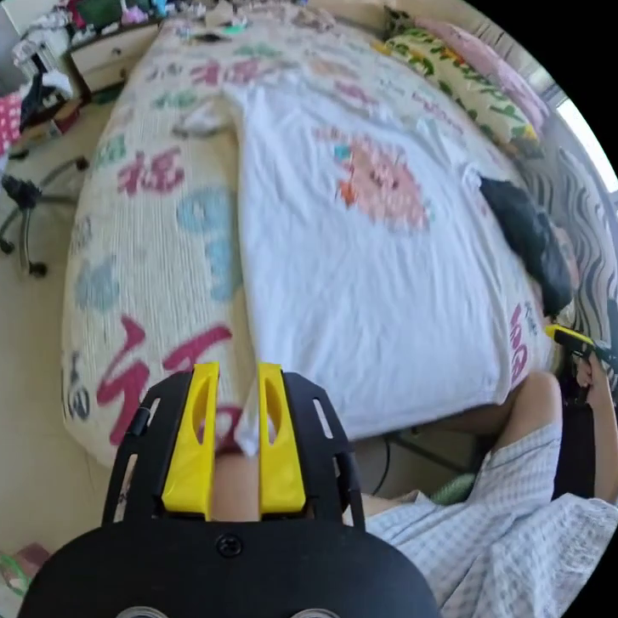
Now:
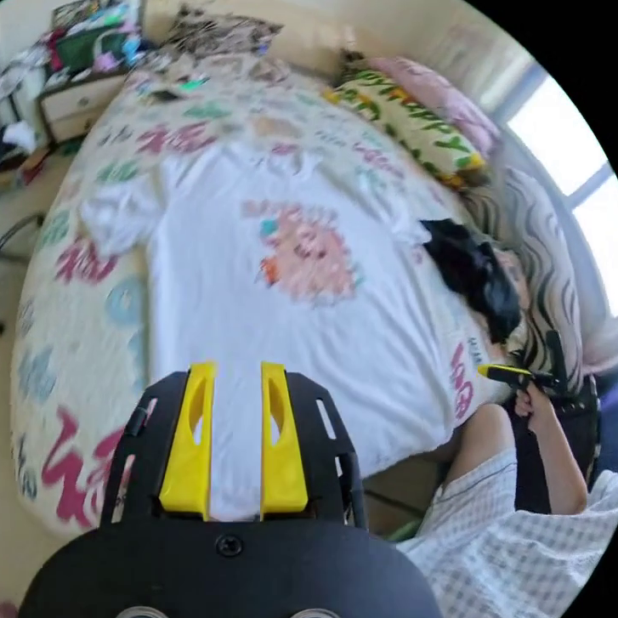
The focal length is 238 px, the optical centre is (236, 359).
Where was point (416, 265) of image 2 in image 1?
[482, 217]
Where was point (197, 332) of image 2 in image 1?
[278, 243]
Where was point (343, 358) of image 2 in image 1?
[419, 288]
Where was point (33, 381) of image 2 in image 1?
[93, 292]
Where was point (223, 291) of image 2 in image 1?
[302, 206]
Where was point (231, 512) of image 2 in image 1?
hidden
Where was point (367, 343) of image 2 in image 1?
[440, 279]
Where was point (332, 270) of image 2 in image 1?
[406, 202]
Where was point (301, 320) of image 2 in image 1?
[380, 243]
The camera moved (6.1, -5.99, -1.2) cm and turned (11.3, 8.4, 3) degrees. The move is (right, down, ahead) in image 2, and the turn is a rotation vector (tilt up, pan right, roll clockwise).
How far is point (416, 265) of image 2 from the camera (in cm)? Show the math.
Same point in image 1: (482, 217)
Lens distortion: too large to triangulate
Depth by eye: about 47.3 cm
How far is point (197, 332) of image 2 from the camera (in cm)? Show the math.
Same point in image 1: (278, 243)
Lens distortion: too large to triangulate
Depth by eye: about 35.0 cm
